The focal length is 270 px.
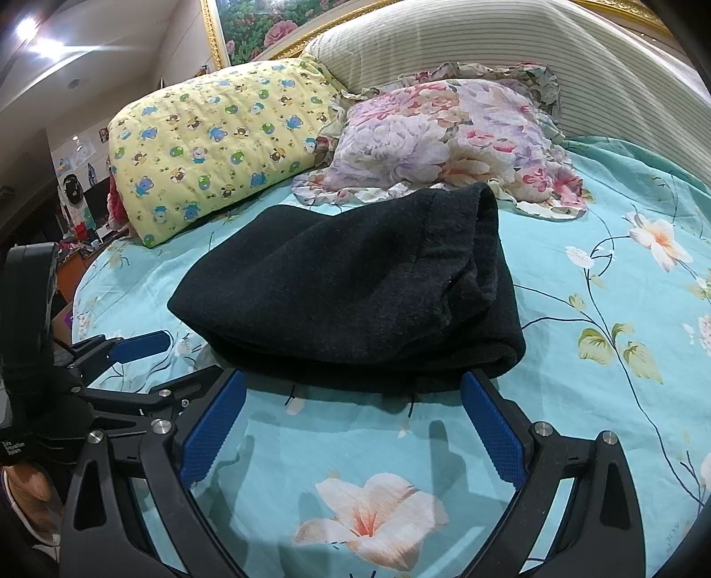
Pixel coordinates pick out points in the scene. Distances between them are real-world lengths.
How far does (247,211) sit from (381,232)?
0.388 meters

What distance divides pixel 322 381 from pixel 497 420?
0.119m

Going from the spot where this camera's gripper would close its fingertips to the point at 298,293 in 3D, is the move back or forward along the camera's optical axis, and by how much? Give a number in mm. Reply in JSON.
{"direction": "forward", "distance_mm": 23}

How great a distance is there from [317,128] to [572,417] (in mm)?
582

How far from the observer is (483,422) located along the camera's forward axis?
0.088 metres

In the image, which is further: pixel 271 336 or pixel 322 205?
pixel 322 205

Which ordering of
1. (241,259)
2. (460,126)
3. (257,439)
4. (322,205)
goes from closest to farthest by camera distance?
(257,439), (241,259), (460,126), (322,205)

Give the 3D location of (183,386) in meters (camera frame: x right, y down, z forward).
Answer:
(-0.097, 0.054, 0.128)

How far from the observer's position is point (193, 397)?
5.01 inches

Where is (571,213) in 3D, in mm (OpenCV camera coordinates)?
(269, -98, 245)

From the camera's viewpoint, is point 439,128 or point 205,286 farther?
point 439,128

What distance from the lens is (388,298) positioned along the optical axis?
0.467 feet

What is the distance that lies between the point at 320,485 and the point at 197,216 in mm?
474

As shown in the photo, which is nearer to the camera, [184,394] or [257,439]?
[184,394]

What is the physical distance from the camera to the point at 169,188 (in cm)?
35.9

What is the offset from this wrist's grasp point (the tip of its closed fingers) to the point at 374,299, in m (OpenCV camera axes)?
(0.011, -0.033, 0.019)

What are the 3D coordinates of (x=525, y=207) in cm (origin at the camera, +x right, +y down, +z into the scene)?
(21.0, -10.4, 27.3)

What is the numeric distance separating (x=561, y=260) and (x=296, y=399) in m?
0.257

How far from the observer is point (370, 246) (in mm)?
156

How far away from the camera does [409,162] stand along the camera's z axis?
1.179ft

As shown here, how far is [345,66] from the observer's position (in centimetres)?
45.6

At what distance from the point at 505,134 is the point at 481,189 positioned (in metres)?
0.249

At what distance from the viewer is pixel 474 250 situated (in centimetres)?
14.4

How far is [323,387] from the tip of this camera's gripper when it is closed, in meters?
0.051

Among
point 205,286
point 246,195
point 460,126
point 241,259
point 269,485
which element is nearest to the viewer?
point 269,485

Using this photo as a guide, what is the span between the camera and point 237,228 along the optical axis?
0.419 m

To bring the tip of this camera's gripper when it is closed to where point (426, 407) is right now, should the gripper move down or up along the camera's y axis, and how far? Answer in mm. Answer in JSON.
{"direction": "down", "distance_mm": 29}
